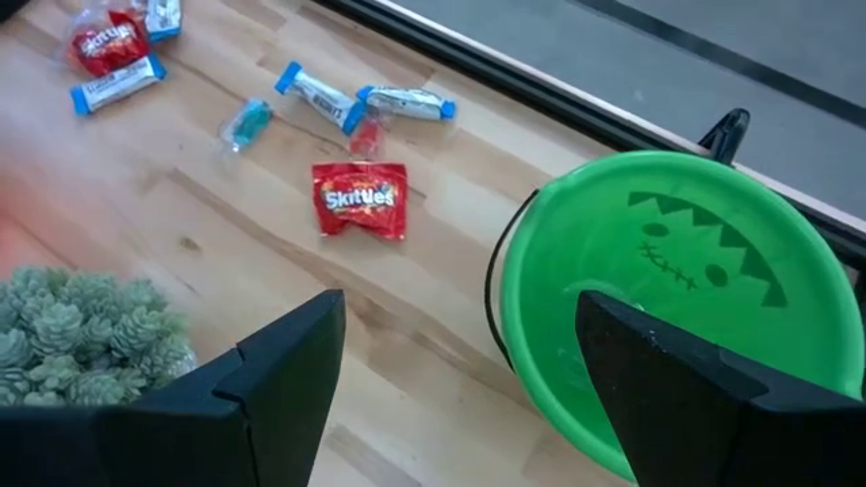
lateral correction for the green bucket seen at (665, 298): right
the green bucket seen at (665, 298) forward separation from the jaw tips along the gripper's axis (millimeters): 192
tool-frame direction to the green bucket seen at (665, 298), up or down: down
